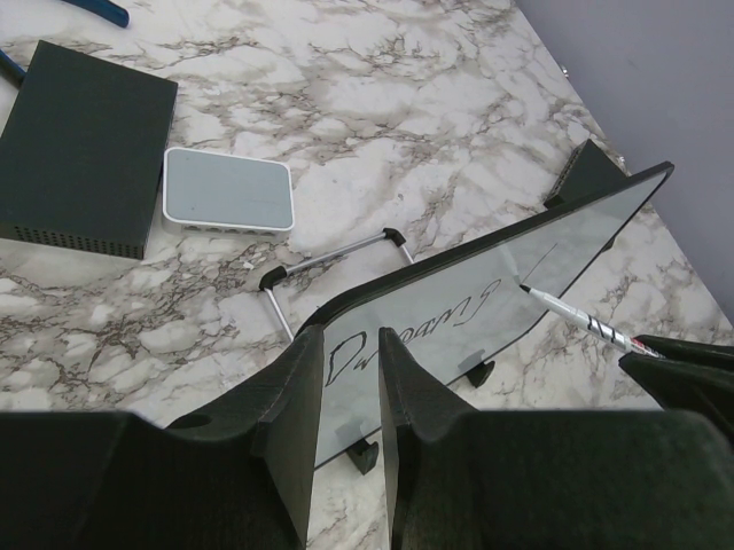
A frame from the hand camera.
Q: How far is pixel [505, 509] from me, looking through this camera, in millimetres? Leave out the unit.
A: 30
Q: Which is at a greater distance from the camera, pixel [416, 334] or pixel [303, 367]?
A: pixel [416, 334]
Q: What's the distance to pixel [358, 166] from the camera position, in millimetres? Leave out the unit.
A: 466
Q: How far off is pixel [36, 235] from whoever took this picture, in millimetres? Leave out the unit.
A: 297
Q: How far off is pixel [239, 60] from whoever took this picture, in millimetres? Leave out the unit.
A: 451
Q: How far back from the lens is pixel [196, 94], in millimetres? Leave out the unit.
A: 413
